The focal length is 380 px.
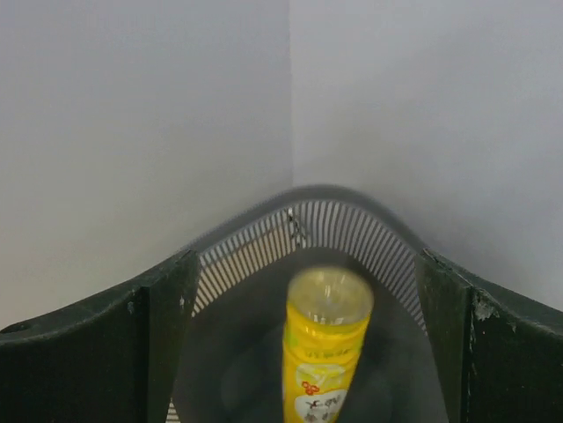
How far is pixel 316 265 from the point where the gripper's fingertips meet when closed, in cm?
29.2

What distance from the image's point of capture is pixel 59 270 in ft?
1.577

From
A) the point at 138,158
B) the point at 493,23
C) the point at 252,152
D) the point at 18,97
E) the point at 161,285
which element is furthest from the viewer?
the point at 252,152

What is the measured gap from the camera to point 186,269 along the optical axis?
136 millimetres

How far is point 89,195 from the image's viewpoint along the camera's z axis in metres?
0.421

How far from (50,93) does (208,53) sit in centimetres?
14.0

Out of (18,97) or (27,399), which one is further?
(18,97)

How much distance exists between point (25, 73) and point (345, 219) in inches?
11.22

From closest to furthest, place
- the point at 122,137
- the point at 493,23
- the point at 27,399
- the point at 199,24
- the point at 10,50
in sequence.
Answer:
the point at 27,399 → the point at 493,23 → the point at 10,50 → the point at 199,24 → the point at 122,137

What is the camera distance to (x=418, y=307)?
35.2 centimetres

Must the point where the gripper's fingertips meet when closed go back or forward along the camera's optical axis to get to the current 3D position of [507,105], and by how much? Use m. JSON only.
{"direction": "forward", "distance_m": 0.073}

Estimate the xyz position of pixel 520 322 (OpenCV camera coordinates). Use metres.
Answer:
(0.049, 0.023, 0.074)

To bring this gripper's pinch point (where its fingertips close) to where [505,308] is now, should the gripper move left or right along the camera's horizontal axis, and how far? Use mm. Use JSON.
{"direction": "right", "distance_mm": 41}

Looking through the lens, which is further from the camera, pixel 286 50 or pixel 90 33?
pixel 286 50

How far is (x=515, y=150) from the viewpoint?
23.1 centimetres

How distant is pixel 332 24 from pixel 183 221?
1.082ft

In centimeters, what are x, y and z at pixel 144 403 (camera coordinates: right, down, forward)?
(-3.6, 5.1, 10.3)

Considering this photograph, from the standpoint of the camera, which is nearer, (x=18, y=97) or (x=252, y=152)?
(x=18, y=97)

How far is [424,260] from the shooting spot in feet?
0.450

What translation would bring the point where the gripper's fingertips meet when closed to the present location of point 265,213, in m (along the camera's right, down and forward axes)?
(-0.024, -0.016, 0.182)

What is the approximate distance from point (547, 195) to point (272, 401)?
42.5 cm

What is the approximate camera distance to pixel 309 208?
348 mm

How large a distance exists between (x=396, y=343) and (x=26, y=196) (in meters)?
0.415

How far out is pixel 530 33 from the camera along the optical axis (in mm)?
190

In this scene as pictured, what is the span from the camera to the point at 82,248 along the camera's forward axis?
18.70 inches

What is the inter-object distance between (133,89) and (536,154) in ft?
1.092

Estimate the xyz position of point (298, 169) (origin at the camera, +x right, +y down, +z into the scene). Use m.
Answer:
(0.027, -0.064, 0.588)
